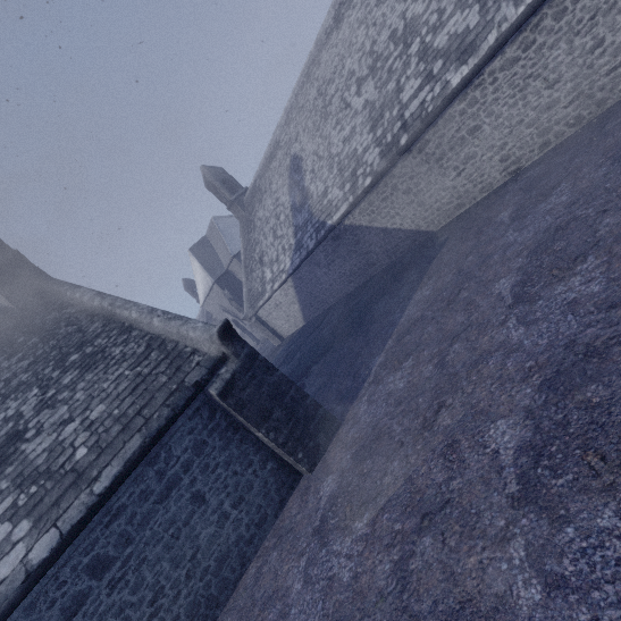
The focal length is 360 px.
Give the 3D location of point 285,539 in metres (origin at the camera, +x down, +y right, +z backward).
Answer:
(3.93, -0.43, -6.05)

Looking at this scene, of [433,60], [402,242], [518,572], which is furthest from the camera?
[402,242]

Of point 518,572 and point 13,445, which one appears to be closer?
point 518,572

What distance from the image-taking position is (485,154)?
35.1ft

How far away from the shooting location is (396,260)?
49.0ft

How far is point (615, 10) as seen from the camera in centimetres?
762

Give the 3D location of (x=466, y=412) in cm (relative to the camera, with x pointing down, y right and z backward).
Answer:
(136, 206, -480)

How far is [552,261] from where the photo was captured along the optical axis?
19.1 feet

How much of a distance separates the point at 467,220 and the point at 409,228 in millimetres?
2948

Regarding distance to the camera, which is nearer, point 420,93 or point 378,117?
point 420,93

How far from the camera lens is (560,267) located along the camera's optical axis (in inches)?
218

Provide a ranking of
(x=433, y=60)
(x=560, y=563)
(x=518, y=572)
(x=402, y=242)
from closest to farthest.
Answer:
(x=560, y=563) → (x=518, y=572) → (x=433, y=60) → (x=402, y=242)

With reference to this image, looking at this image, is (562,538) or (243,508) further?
(243,508)

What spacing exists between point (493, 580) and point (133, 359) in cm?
739

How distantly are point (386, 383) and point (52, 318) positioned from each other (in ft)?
30.0

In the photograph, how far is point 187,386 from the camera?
6.85 meters

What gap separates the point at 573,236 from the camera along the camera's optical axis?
19.2 ft

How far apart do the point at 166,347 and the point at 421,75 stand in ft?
34.3

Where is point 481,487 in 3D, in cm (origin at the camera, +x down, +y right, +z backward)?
(185, 179, -375)

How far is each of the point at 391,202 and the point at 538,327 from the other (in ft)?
31.3

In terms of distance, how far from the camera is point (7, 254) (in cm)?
1123

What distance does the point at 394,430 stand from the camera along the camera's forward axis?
5847mm

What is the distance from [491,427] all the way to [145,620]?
606 centimetres
